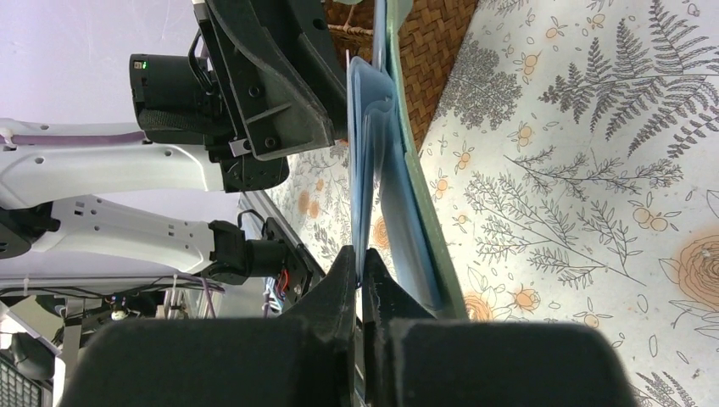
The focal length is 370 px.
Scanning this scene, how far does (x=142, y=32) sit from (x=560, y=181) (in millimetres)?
712

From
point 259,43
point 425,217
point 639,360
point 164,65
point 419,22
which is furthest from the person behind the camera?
point 419,22

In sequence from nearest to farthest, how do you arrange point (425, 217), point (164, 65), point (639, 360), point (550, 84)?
point (425, 217) < point (639, 360) < point (164, 65) < point (550, 84)

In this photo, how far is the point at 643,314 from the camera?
22.3 centimetres

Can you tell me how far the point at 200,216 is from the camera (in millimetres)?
846

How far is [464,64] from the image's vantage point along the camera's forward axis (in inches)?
14.10

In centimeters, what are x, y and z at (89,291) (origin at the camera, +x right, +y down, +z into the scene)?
(-58.5, 17.9, 77.6)

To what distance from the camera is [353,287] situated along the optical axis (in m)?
0.099

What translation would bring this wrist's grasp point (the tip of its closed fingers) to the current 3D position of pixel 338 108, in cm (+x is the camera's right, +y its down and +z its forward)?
(-1.1, -6.6, 2.7)

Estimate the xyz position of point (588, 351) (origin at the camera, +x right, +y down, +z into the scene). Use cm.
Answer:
(1.9, 1.2, 3.1)

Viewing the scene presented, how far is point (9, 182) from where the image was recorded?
0.296 meters

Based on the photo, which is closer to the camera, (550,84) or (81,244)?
(550,84)

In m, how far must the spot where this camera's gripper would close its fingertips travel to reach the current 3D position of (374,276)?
0.043

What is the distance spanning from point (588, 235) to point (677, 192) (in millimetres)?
56

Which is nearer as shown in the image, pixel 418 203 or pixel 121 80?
pixel 418 203

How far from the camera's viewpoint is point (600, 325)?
242 millimetres

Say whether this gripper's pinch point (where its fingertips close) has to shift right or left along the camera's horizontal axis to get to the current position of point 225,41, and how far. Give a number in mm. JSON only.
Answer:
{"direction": "left", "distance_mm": 75}

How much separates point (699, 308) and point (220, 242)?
1.699 feet

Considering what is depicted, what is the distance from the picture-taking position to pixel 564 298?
0.262 meters

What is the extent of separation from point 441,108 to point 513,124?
0.089 meters

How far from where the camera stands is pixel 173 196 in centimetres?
79.5

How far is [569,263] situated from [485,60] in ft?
0.638

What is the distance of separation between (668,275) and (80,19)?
824mm

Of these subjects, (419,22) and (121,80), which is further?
(121,80)

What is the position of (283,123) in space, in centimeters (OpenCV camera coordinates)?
(-4.3, -4.6, 20.0)

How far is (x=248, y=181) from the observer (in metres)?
0.353

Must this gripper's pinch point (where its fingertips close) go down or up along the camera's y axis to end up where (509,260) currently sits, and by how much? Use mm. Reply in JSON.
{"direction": "down", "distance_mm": 25}
